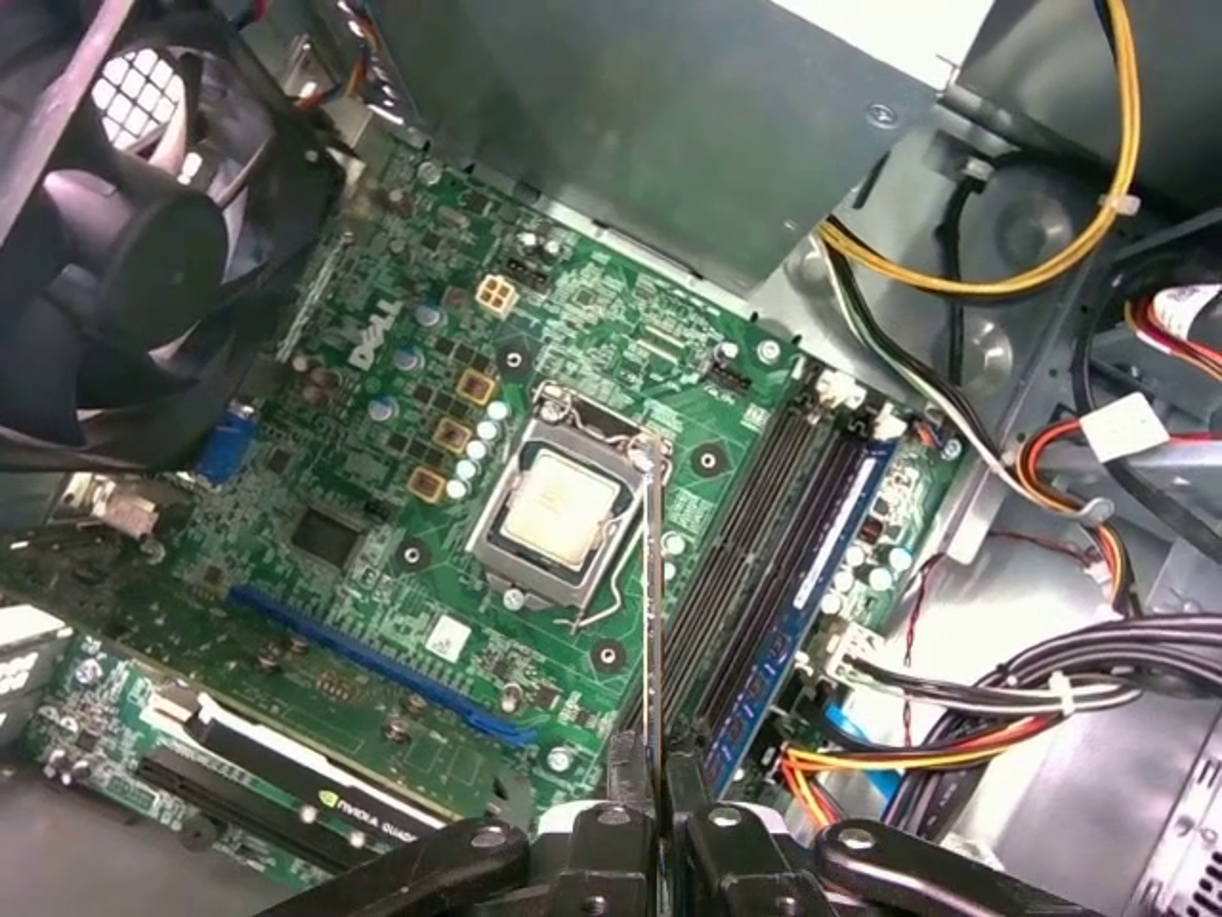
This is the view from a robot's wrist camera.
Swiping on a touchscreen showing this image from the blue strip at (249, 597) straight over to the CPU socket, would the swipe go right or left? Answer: right
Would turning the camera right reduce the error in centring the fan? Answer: no
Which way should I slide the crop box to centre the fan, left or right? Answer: left
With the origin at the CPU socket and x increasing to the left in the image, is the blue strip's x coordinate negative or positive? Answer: positive
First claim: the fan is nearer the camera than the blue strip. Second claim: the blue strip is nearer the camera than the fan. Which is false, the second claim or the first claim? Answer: the second claim
